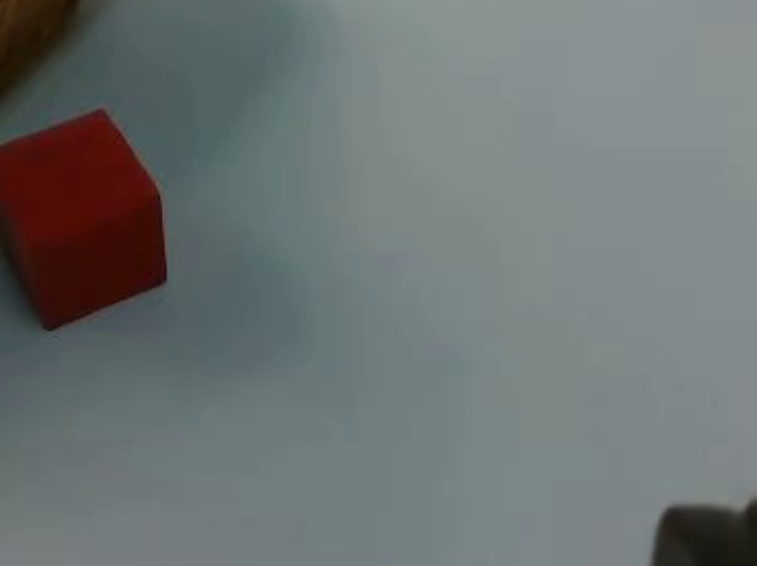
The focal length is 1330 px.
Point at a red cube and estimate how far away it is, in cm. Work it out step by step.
Pixel: (73, 198)
Edges: (44, 132), (114, 302)
Apparent span = sqrt((114 - 44)**2 + (302 - 132)**2) = 184 px
Real span ~ 6.7 cm
Depth = focal length * real span / apparent span = 1330 * 6.7 / 184 = 48.4 cm
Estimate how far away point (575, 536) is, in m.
0.436
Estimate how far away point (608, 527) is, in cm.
43.7
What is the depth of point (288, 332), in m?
0.490
